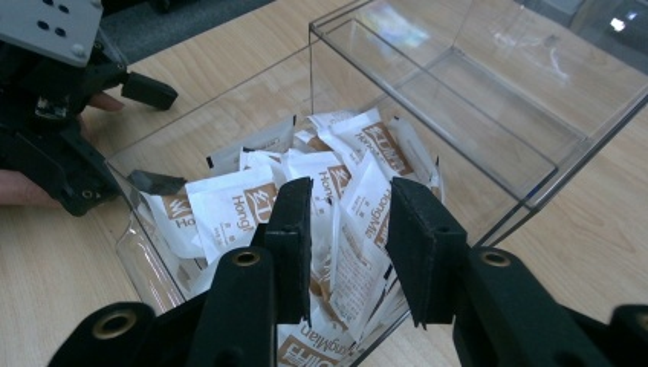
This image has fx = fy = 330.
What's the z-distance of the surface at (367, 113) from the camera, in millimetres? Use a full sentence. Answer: The surface at (367, 113) lies at roughly 231 millimetres from the camera.
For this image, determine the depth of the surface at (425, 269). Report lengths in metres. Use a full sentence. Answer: The depth of the surface at (425, 269) is 0.075 metres.
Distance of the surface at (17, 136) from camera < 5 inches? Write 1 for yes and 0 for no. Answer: 0
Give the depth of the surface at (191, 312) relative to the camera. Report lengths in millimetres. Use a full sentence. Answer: Seen from the camera, the surface at (191, 312) lies at a depth of 64 millimetres.
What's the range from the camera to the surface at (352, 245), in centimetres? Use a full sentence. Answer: Relative to the camera, the surface at (352, 245) sits at a depth of 17.2 centimetres.
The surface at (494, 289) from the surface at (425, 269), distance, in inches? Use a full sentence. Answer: The real-world distance between the surface at (494, 289) and the surface at (425, 269) is approximately 0.7 inches.
